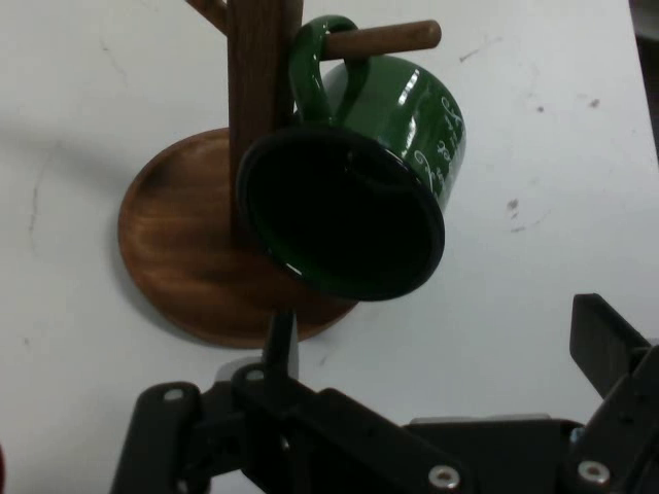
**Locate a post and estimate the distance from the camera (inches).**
(263, 81), 9.3 in

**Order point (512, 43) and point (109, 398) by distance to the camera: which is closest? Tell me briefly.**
I'd say point (109, 398).

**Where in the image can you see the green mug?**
(350, 205)

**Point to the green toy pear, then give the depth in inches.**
I don't see a green toy pear.

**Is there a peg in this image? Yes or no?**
yes

